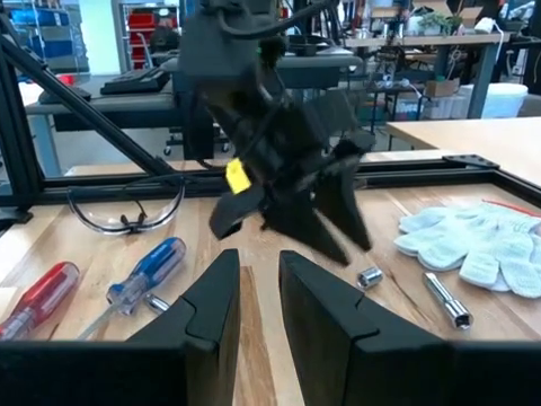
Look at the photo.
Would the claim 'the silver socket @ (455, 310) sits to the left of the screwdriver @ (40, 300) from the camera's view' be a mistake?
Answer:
Yes.
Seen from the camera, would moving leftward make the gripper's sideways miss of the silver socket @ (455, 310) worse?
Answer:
Yes.
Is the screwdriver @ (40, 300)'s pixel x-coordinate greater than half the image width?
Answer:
No.
